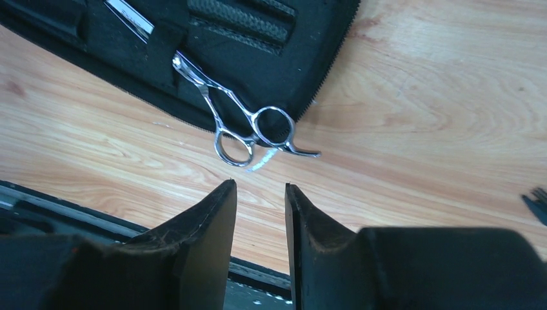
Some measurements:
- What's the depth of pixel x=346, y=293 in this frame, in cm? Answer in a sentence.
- The camera sees pixel x=346, y=293 at a depth of 3.8 cm.
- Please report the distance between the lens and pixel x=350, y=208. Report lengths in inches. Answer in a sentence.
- In this image, the depth of pixel x=350, y=208 is roughly 7.6 in.
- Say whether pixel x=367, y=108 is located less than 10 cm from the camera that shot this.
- No
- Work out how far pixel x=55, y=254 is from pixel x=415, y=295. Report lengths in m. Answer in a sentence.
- The vector from pixel x=55, y=254 to pixel x=415, y=295 has a length of 0.041 m.
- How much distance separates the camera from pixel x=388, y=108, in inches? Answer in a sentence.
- The range from the camera to pixel x=388, y=108 is 6.0 in.
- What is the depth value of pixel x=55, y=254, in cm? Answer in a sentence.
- Looking through the camera, pixel x=55, y=254 is about 3.3 cm away.
